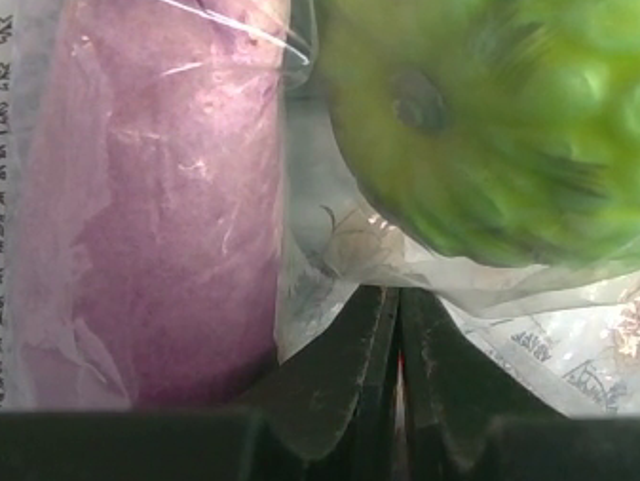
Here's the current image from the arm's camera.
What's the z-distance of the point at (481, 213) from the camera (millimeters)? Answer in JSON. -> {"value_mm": 91}
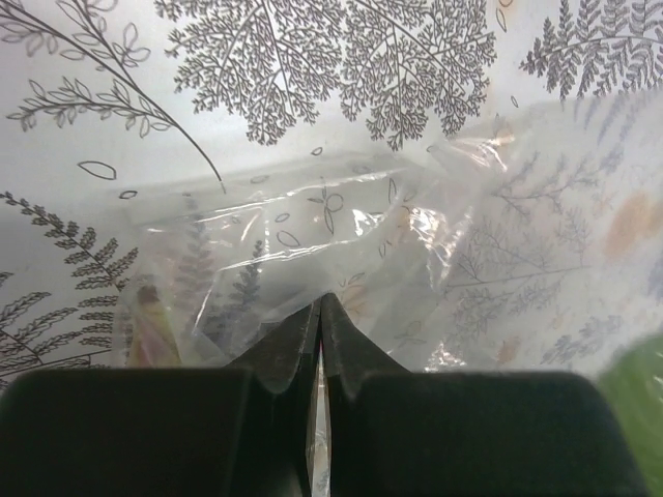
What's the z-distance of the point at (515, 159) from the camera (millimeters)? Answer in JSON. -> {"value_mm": 183}
